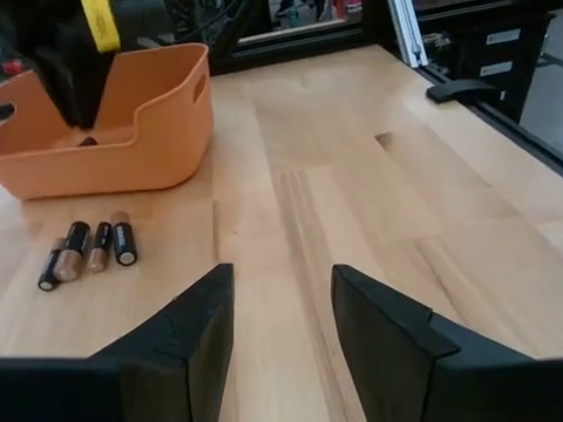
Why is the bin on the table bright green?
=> The bin is actually orange, not green.
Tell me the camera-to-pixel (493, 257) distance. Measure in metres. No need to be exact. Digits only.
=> 0.21
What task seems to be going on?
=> Sorting or putting away batteries
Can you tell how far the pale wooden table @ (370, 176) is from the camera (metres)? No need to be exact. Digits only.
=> 0.28
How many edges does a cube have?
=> A cube has twelve edges.
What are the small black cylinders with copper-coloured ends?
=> They look like household batteries.
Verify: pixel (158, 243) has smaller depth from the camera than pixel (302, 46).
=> yep
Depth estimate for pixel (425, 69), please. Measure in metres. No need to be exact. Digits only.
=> 0.43
